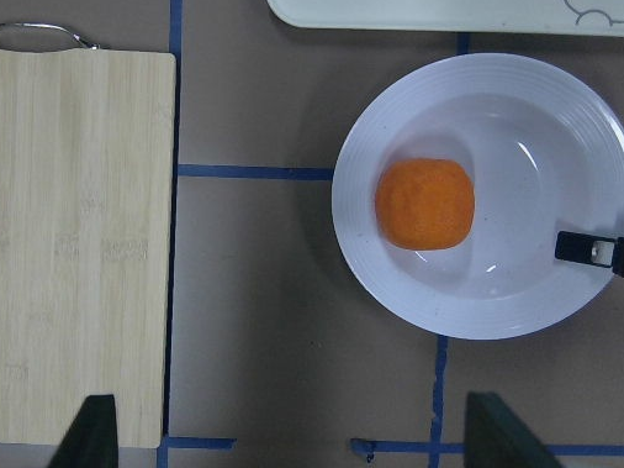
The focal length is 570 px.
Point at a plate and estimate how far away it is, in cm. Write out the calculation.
Location: (533, 152)
Opposite edges: (482, 53), (482, 340)
Apparent size = 340 - 53 = 287 px
Real size ~ 23.2 cm
Depth = focal length * real size / apparent size = 570 * 23.2 / 287 = 46.1 cm
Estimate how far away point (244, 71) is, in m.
0.48
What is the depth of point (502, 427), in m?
0.13
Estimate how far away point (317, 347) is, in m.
0.50
